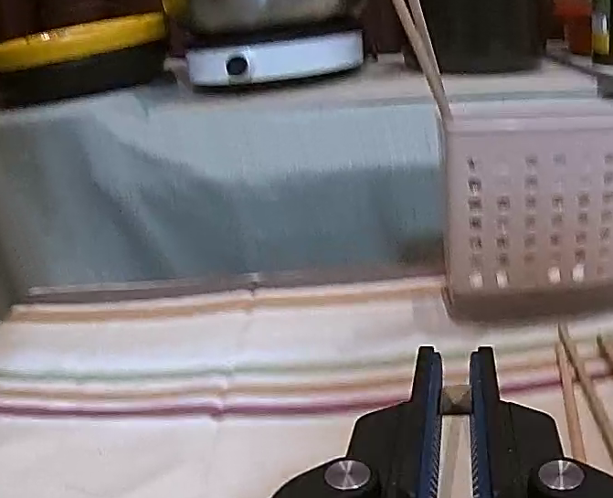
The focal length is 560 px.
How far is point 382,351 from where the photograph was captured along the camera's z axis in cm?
39.0

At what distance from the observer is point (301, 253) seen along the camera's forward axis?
632mm

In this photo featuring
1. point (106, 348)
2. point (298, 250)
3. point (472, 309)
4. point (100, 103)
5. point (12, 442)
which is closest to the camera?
point (12, 442)

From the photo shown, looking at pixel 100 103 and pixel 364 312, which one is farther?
pixel 100 103

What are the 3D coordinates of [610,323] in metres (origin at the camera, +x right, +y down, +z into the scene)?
(0.219, 0.057, 0.366)

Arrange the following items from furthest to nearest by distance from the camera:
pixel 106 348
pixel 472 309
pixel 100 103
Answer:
pixel 100 103 > pixel 106 348 > pixel 472 309

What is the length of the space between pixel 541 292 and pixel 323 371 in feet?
0.553

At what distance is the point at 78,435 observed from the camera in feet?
1.115

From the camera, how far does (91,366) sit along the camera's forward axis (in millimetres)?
416

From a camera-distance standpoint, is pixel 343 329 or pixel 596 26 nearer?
pixel 343 329

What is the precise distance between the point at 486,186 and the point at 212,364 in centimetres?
23.1

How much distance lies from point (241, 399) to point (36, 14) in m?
1.088

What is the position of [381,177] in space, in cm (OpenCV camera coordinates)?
(8.0, -7.6, 59.8)

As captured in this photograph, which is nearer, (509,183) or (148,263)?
(509,183)

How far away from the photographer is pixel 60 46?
0.668 metres

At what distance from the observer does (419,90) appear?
675 mm

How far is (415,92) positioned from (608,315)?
40.1 centimetres

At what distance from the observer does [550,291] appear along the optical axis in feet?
1.264

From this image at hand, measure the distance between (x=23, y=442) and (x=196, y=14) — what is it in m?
0.549

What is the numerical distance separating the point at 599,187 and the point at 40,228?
633mm

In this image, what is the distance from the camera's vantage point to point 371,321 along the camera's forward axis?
16.93 inches

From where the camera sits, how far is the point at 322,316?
0.445 meters

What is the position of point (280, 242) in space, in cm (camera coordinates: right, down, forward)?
(-2.9, -0.7, 63.0)
